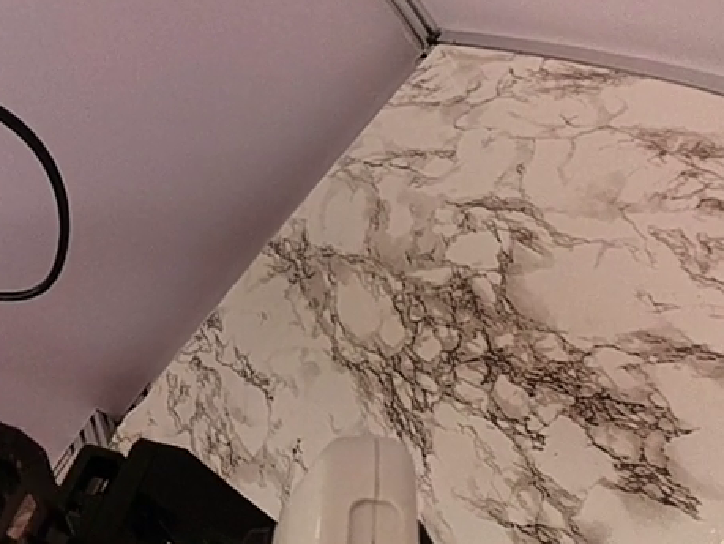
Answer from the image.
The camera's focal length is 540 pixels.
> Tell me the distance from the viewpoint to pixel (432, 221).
Approx. 530 mm
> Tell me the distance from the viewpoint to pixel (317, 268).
Approx. 590 mm
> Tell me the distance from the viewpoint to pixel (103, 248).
Approx. 613 mm
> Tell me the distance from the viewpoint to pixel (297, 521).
Approx. 72 mm
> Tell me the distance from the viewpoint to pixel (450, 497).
Approx. 372 mm
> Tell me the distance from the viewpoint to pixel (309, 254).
Approx. 612 mm
